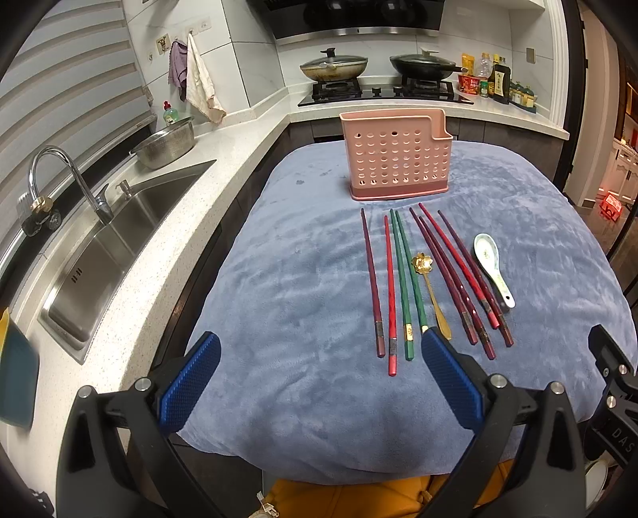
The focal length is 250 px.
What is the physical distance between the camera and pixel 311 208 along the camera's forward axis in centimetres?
43.0

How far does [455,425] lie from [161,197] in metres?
0.87

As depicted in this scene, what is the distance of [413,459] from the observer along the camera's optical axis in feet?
0.50

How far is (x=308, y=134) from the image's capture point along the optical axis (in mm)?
889

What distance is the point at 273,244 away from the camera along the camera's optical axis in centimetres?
37.4

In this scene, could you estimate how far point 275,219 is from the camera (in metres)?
0.43

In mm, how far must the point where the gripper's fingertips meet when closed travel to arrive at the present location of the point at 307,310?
156

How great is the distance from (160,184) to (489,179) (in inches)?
34.57

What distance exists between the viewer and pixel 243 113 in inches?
32.47

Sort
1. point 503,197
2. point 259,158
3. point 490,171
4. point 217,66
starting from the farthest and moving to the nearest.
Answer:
point 217,66
point 259,158
point 490,171
point 503,197

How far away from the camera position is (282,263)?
34.2 centimetres

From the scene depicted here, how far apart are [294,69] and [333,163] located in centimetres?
107.2

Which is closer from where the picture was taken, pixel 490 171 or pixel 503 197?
pixel 503 197

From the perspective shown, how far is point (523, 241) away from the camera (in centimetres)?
28.5

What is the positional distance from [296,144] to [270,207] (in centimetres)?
59.1

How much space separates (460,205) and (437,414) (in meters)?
0.33

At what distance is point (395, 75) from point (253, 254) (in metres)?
1.38

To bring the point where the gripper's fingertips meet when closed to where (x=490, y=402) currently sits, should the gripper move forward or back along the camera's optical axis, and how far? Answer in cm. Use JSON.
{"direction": "back", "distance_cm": 7.5}

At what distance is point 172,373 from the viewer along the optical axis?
71 millimetres

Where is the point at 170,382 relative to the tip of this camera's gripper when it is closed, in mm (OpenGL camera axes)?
(-52, -9, 64)

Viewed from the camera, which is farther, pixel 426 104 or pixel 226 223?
pixel 426 104

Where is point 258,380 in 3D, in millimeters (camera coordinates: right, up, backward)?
(-66, -132, -237)

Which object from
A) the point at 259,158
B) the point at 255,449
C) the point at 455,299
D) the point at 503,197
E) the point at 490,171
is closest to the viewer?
the point at 255,449

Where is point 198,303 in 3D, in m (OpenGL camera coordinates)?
(-0.198, -0.073, -0.364)

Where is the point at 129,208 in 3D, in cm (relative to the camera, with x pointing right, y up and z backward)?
(-62.1, 16.3, -61.5)

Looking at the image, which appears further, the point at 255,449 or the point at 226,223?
the point at 226,223

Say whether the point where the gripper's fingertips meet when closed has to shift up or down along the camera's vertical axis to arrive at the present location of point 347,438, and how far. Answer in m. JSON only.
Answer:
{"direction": "down", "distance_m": 0.132}
